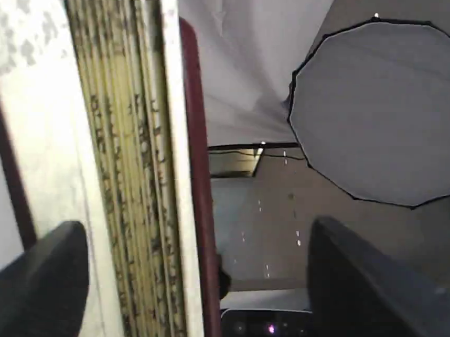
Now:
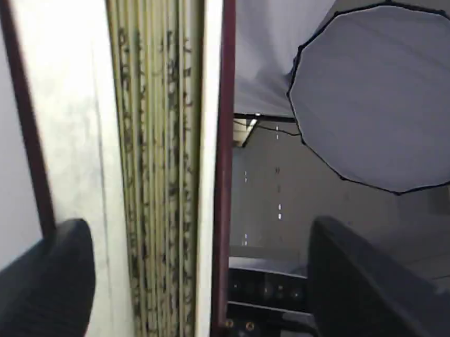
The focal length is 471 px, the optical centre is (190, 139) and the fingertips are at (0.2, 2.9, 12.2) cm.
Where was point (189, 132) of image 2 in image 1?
[165, 187]
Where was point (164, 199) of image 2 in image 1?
[148, 255]
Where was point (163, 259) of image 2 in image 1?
[153, 316]
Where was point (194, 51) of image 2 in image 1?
[161, 110]
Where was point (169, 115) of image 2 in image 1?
[144, 173]
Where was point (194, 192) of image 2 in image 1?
[176, 244]
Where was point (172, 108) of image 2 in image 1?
[146, 166]
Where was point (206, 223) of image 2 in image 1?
[191, 273]
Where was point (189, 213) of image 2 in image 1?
[173, 266]
